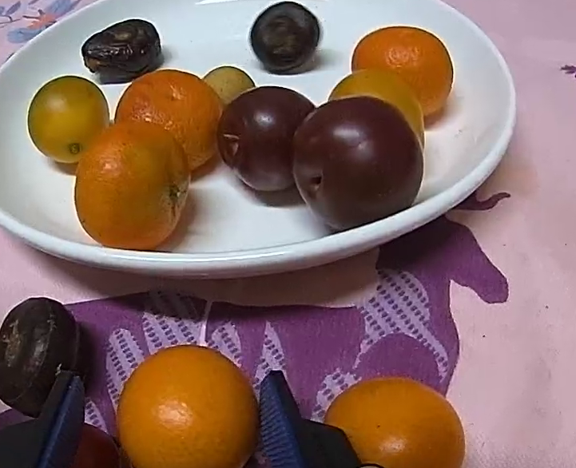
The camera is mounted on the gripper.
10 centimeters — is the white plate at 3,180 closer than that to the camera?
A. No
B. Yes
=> A
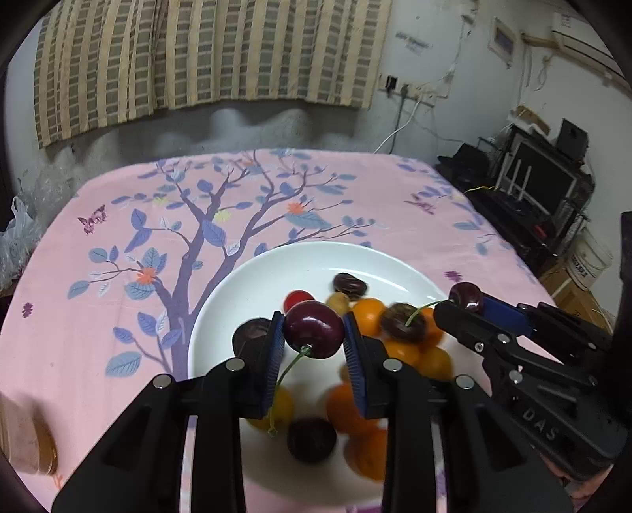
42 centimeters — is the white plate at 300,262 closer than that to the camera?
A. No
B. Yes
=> B
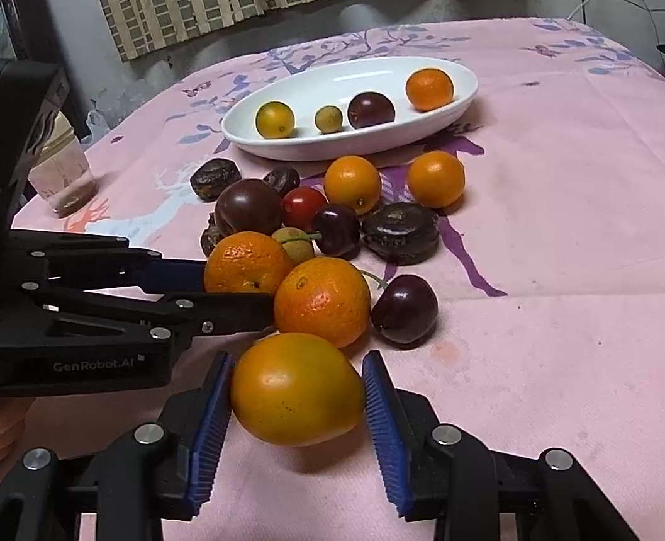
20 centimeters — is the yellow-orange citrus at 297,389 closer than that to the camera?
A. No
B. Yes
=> B
